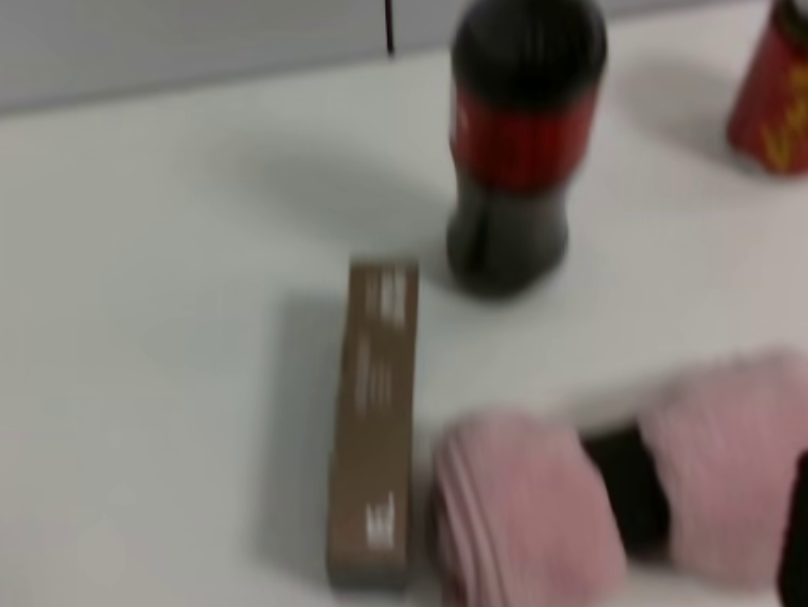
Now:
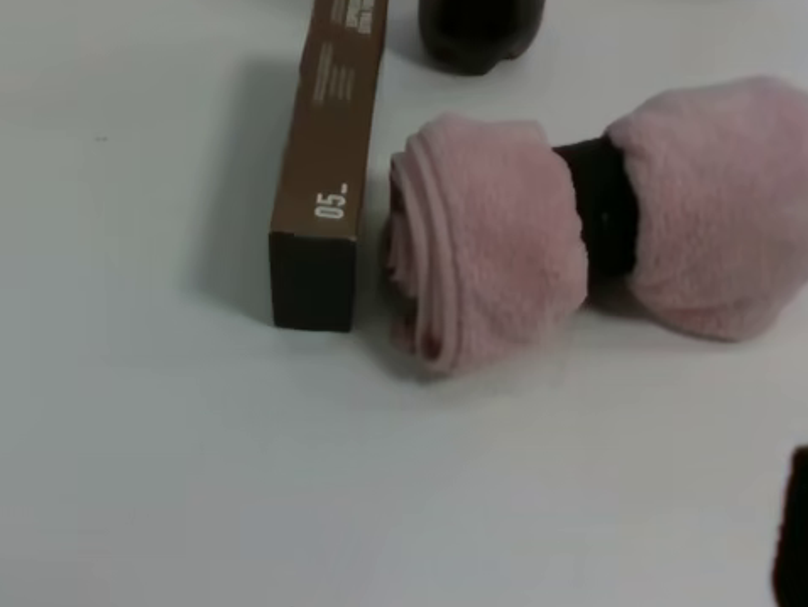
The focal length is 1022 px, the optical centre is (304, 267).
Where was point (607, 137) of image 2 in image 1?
[637, 433]
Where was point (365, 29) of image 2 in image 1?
[400, 316]
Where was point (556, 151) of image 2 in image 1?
[589, 450]
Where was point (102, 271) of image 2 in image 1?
[171, 545]
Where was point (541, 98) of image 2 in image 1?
[571, 326]
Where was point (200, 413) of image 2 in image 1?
out of view
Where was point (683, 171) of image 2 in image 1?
[709, 483]
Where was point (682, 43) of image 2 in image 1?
[704, 253]
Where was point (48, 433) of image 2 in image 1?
out of view
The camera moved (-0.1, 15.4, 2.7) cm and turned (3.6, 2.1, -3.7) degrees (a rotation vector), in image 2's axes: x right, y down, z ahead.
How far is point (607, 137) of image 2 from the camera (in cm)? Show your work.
Same point in image 1: (637, 433)
Lens distortion: small
Without the rotation = (637, 433) rotated by (-3.6, -2.1, 3.7) degrees = (587, 518)
Disparity in y = 518 - 137 = 381 px
Pixels from centre = 518 - 267 = 251 px
Depth = (focal length · move down - pixels from centre · move ahead) / disparity = (1022 · 15.4 - 251 · 2.7) / 381 = (15738.8 - 677.7) / 381 = 15061.1 / 381 = 39.5 cm
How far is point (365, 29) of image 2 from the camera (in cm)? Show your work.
Same point in image 1: (400, 316)
Lens distortion: small
Without the rotation = (400, 316) rotated by (-3.6, -2.1, 3.7) degrees = (357, 385)
Disparity in y = 385 - 29 = 356 px
Pixels from centre = 385 - 267 = 118 px
Depth = (focal length · move down - pixels from centre · move ahead) / disparity = (1022 · 15.4 - 118 · 2.7) / 356 = (15738.8 - 318.6) / 356 = 15420.2 / 356 = 43.3 cm
